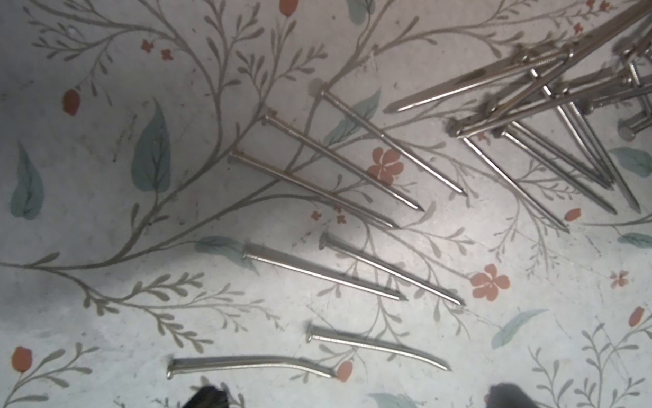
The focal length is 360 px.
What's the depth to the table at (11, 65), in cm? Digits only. 12.6
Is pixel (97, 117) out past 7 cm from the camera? Yes.
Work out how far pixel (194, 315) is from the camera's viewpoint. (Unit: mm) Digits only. 154
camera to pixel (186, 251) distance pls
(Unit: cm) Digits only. 14.6
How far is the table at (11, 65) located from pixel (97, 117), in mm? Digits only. 29
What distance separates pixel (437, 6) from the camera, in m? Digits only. 0.129
